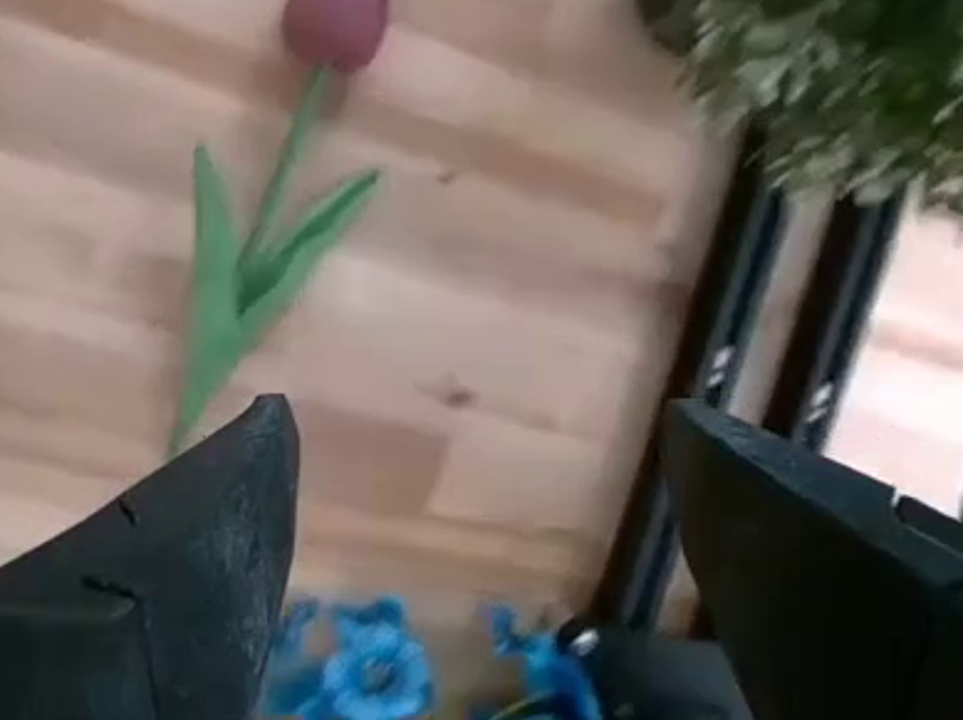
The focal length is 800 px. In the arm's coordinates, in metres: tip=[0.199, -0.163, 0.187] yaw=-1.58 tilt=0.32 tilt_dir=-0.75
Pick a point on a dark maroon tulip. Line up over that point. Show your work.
Dark maroon tulip: at (340, 1)
Spot straight below the gripper: (331, 271)
Offset right in the image ≈ 0.001 m
Offset up in the image ≈ 0.095 m
Image right, in the arm's axes = (cos(yaw), sin(yaw)) = (cos(-1.58), sin(-1.58)) = (-0.009, -1.000)
Image up, in the arm's axes = (-sin(yaw), cos(yaw)) = (1.000, -0.009)
Move = offset right × image right + offset up × image up = 0.001 × (-0.009, -1.000) + 0.095 × (1.000, -0.009) = (0.095, -0.002) m
Goal = tip + move = (0.199, -0.163) + (0.095, -0.002) = (0.294, -0.165) m
Length of the move = √(0.095² + (-0.002)²) = 0.095 m
Lined up already (within 0.02 m)? 0.095 ≥ 0.02, so no
